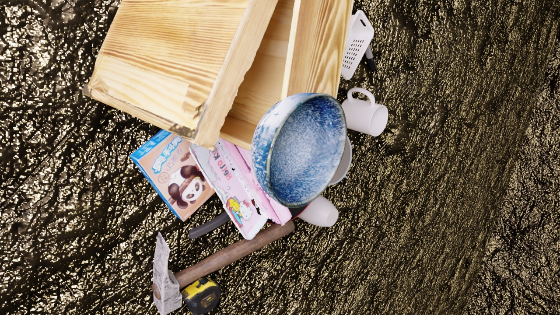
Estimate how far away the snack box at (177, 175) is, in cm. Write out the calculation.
Edges: (150, 138), (202, 204)
Actual size ≈ 14.0 cm
Apparent size = √((202 - 150)² + (204 - 138)²) = 84 px
Focal length ≈ 400 px
Distance = focal length · actual size / apparent size = 400 · 14.0 / 84 = 66.7 cm
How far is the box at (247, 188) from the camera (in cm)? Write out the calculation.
Edges: (190, 143), (255, 234)
Actual size ≈ 19.0 cm
Apparent size = √((255 - 190)² + (234 - 143)²) = 112 px
Distance = focal length · actual size / apparent size = 400 · 19.0 / 112 = 67.9 cm
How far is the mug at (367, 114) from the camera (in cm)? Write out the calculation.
Edges: (364, 88), (364, 133)
Actual size ≈ 10.4 cm
Apparent size = 133 - 88 = 45 px
Distance = focal length · actual size / apparent size = 400 · 10.4 / 45 = 92.4 cm
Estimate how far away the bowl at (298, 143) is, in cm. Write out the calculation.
Edges: (298, 93), (298, 207)
Actual size ≈ 11.4 cm
Apparent size = 207 - 93 = 114 px
Distance = focal length · actual size / apparent size = 400 · 11.4 / 114 = 40.0 cm
